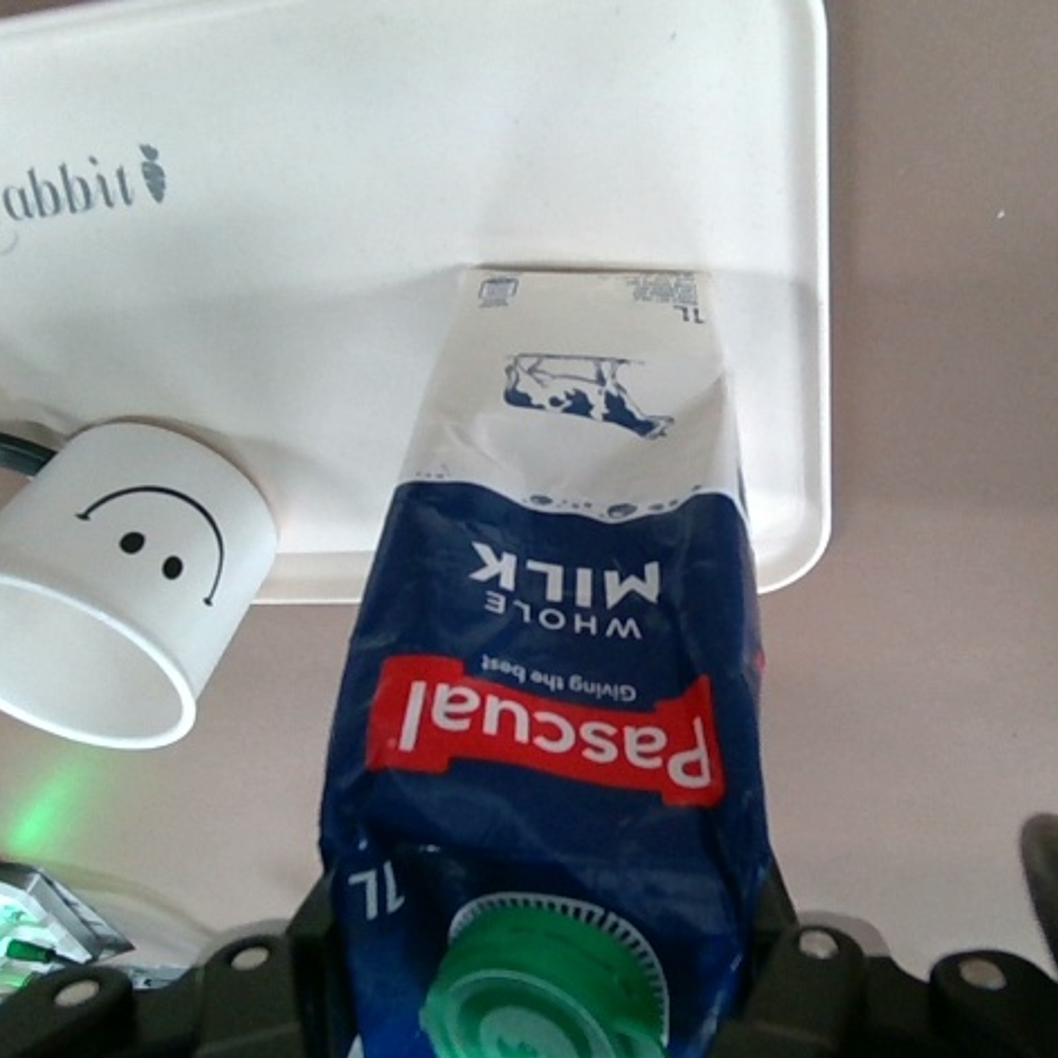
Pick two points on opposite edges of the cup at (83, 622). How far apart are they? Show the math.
Actual size ≈ 11.5 cm
Edges: (83, 432), (83, 742)
Apparent size = 742 - 432 = 310 px
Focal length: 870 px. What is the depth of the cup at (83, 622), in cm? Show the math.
Distance = focal length * actual size / apparent size = 870 * 11.5 / 310 = 32.3 cm
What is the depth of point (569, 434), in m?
0.19
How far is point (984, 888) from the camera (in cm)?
49.6
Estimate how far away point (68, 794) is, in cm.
58.2
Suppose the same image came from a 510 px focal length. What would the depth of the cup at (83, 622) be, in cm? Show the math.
Distance = focal length * actual size / apparent size = 510 * 11.5 / 310 = 18.9 cm
